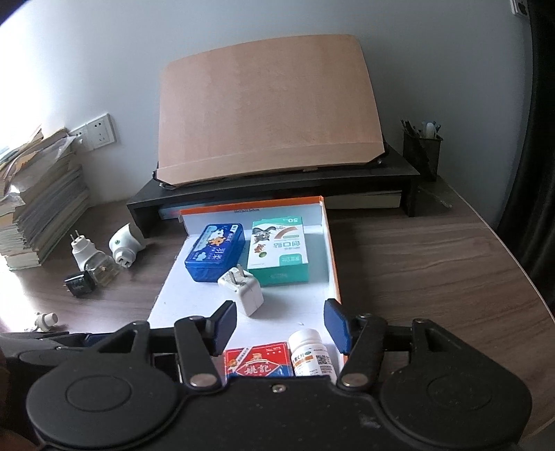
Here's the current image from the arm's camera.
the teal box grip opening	0.069 m.
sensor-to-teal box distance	0.298 m.
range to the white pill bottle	0.194 m.
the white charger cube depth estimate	0.256 m.
